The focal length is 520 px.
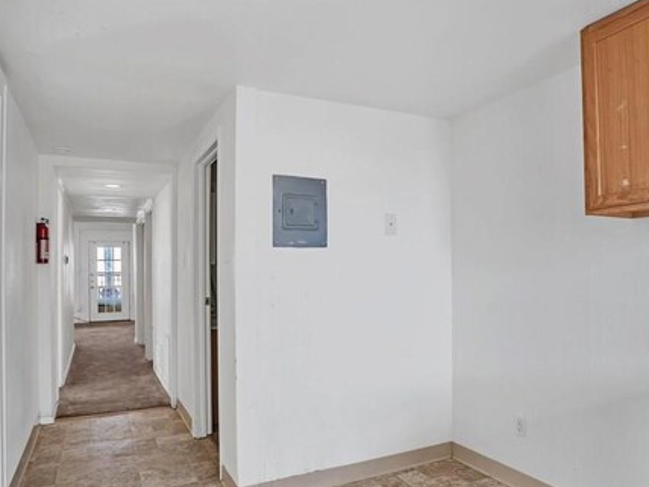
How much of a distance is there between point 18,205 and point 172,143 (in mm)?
1227

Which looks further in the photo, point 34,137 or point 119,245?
point 119,245

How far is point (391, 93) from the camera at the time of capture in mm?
3000

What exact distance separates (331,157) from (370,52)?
818 mm

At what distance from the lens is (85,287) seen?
475 inches

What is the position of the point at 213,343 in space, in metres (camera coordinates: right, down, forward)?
(-0.86, 0.78, 4.05)

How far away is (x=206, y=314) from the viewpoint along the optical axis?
4019mm

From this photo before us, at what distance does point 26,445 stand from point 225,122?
2.51 meters

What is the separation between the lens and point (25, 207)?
3727 mm

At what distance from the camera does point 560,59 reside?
8.11 ft

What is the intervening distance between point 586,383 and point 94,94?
3.07 meters

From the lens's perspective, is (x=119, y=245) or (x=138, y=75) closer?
(x=138, y=75)

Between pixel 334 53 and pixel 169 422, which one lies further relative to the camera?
pixel 169 422

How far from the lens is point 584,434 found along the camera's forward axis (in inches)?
96.2

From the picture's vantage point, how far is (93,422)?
442cm

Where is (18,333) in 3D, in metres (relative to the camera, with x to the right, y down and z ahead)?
(-1.87, 0.55, 3.29)

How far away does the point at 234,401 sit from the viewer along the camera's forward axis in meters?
2.88

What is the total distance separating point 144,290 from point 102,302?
483 centimetres

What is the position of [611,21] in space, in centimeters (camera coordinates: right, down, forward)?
(113, -87, 201)

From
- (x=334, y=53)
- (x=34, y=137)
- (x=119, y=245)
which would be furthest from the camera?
(x=119, y=245)

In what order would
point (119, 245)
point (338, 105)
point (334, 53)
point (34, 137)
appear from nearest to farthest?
point (334, 53), point (338, 105), point (34, 137), point (119, 245)

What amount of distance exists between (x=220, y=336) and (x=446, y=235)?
1605 millimetres

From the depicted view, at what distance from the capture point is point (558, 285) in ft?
8.61
